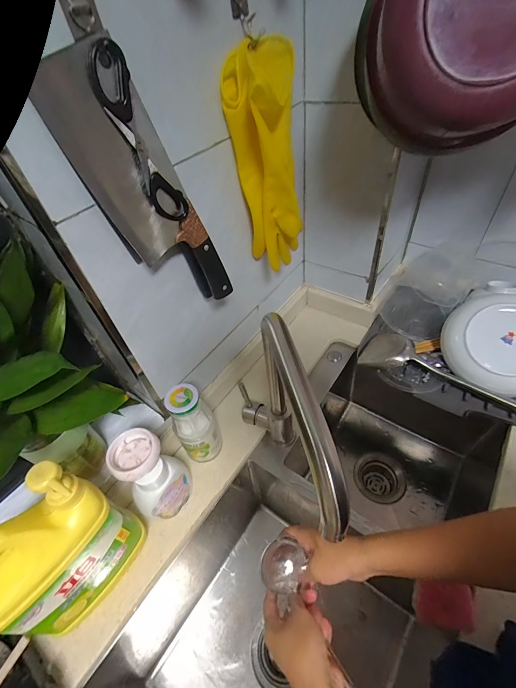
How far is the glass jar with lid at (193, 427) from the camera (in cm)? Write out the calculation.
Edges: (172, 388), (214, 458)
True size across the view ≈ 12.9 cm
Size in pixels = √((214 - 172)² + (458 - 388)²) = 82 px
Focal length ≈ 320 px
Depth = focal length × true size / size in pixels = 320 × 12.9 / 82 = 50.3 cm
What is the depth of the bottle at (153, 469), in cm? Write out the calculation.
Edges: (119, 434), (178, 513)
True size across the view ≈ 13.9 cm
Size in pixels = √((178 - 119)² + (513 - 434)²) = 99 px
Depth = focal length × true size / size in pixels = 320 × 13.9 / 99 = 44.9 cm
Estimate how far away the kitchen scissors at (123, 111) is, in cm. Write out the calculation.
Edges: (95, 40), (174, 221)
True size across the view ≈ 19.1 cm
Size in pixels = √((174 - 95)² + (221 - 40)²) = 197 px
Depth = focal length × true size / size in pixels = 320 × 19.1 / 197 = 31.0 cm
